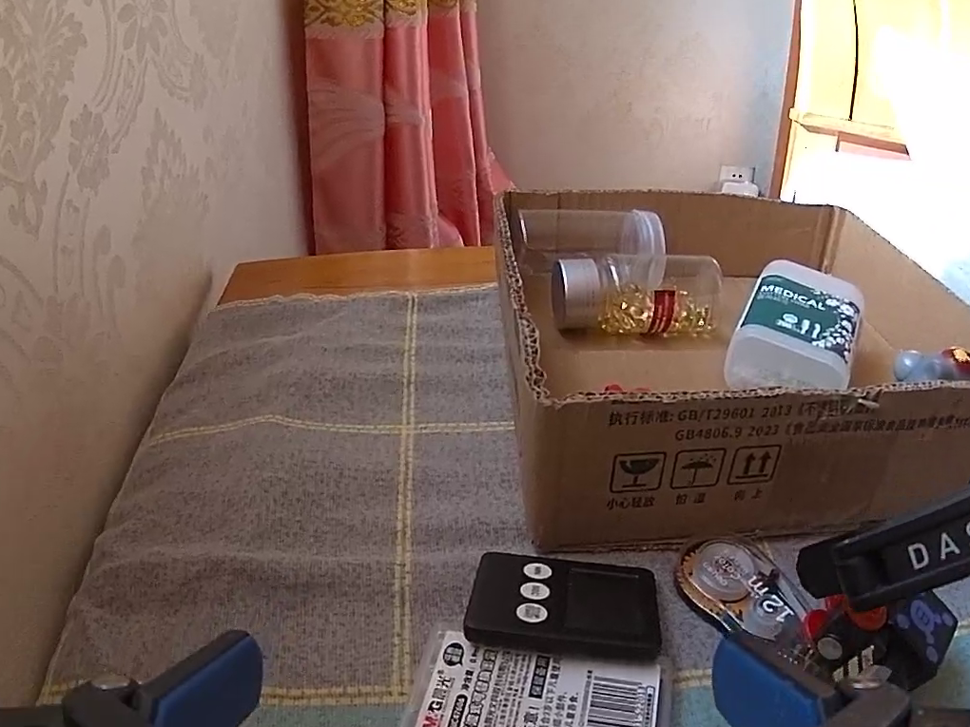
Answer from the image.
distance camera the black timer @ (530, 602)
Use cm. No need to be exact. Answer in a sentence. The black timer @ (530, 602) is at a depth of 25 centimetres.
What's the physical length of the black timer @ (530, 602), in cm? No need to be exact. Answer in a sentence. The true length of the black timer @ (530, 602), not its pixel size, is 7 centimetres.
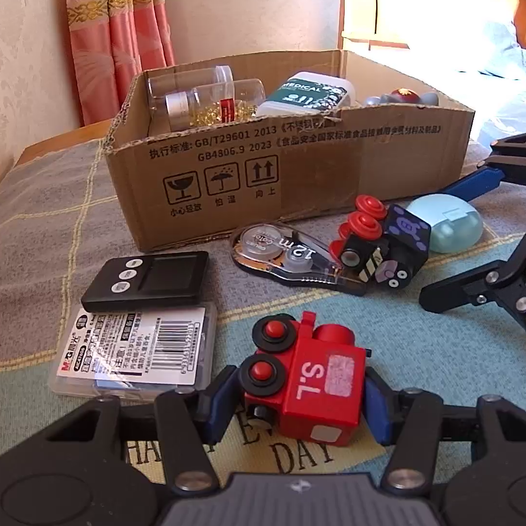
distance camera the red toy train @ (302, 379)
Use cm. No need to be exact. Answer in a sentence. The red toy train @ (302, 379) is at a depth of 13 centimetres.
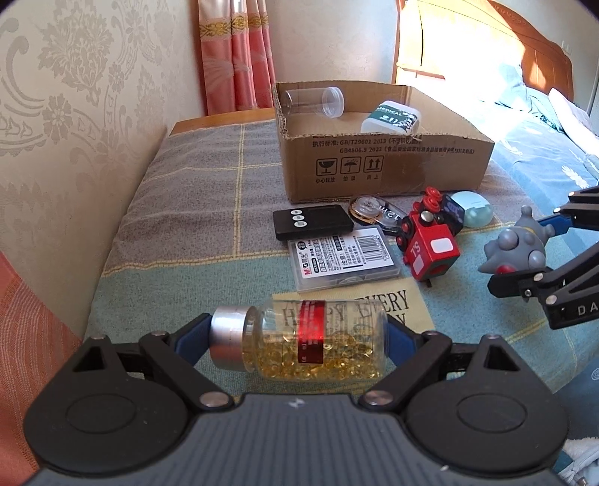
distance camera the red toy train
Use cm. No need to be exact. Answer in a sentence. The red toy train is at a depth of 19 centimetres.
